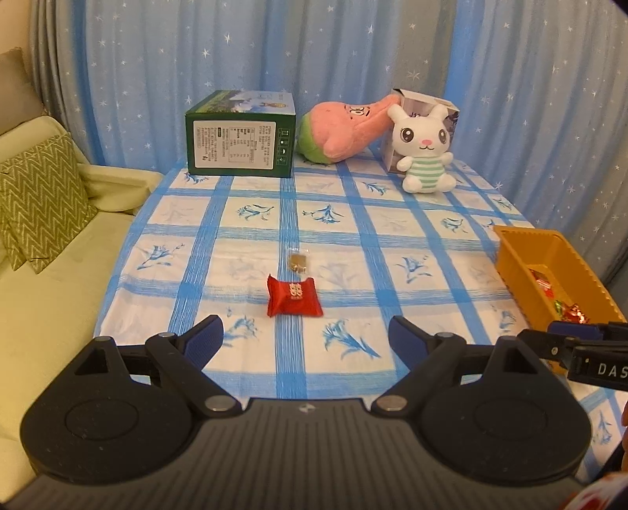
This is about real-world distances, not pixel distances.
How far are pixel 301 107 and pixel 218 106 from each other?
0.373 meters

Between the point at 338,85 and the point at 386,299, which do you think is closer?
the point at 386,299

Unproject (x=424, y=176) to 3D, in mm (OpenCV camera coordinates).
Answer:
(236, -143, 541)

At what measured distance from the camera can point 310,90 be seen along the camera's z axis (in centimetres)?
77.7

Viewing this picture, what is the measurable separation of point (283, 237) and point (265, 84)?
24.59 inches

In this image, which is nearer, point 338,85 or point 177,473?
point 177,473

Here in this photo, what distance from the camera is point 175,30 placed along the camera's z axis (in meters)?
0.684

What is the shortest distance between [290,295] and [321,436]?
0.839 feet

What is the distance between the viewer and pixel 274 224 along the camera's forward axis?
0.439 m

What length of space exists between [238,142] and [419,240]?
1.181 ft

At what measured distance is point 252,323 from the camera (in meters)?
0.305

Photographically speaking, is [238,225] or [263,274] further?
[238,225]

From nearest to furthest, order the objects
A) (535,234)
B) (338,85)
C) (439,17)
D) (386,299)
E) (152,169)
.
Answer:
1. (386,299)
2. (535,234)
3. (439,17)
4. (338,85)
5. (152,169)

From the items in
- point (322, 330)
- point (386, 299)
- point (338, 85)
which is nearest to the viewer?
point (322, 330)

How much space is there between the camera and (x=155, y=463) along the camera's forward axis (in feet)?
0.125

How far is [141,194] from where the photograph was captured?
37.50 inches

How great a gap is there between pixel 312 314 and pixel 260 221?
0.599 ft

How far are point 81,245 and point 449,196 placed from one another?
1.126 m

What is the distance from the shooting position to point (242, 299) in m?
0.328

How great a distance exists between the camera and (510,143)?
725mm

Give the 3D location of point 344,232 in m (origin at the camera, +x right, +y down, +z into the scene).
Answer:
(0.057, -0.023, 0.442)

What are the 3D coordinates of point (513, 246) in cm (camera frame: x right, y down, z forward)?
(35.3, -0.3, 40.8)

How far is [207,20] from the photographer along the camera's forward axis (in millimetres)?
642
